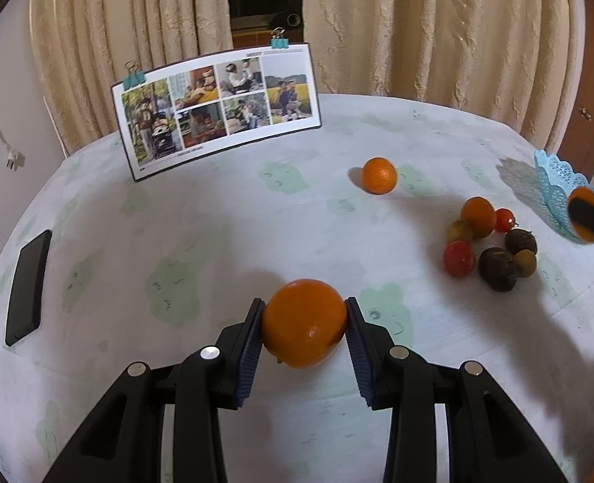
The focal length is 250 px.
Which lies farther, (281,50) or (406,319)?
(281,50)

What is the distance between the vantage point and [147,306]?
166mm

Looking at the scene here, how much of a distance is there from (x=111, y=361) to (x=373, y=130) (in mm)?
434

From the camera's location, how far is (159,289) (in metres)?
0.177

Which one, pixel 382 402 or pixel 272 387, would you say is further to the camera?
pixel 272 387

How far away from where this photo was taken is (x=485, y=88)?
0.594m

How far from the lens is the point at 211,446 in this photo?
0.132 ft

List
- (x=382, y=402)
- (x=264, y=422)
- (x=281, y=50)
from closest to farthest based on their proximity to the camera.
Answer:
(x=382, y=402)
(x=264, y=422)
(x=281, y=50)

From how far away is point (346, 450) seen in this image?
10.3 centimetres

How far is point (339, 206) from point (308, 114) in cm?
19.9

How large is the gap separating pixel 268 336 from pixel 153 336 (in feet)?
0.353

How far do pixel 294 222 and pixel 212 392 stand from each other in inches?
6.90

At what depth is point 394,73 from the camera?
1.989 feet

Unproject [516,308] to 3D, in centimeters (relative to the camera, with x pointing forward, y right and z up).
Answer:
(14.9, 18.6, -5.8)

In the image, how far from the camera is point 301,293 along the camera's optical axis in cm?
10.5

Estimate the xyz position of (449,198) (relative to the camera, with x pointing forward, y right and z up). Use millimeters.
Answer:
(246, 171, 48)

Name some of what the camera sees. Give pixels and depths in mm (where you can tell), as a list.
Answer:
- blue lace basket (554, 182)
- black phone (27, 289)
- photo board (221, 108): 299 mm
- round table (184, 223): 228 mm

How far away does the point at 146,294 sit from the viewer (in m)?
0.173
